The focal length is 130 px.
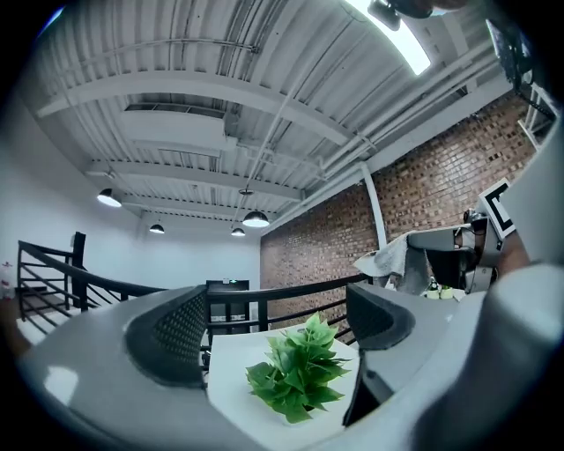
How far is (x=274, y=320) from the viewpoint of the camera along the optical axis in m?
0.873

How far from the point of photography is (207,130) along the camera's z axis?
1.326 metres

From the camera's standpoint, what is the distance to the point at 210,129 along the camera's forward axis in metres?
1.308

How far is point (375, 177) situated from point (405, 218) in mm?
781

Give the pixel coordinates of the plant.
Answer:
(298,373)

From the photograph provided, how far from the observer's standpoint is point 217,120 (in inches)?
48.14

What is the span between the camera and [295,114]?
126.0cm

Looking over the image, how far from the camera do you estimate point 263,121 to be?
160.6cm

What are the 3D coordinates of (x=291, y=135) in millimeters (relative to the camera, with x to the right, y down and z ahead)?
(149, -1389, 1866)

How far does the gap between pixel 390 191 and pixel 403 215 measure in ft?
1.236

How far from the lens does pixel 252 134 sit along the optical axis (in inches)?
71.52

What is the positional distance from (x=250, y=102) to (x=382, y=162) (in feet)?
6.360

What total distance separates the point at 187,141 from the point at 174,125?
0.289 meters

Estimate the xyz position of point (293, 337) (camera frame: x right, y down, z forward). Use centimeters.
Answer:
(2.7, 25.4, 24.2)

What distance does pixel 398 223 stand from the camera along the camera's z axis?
1381 millimetres
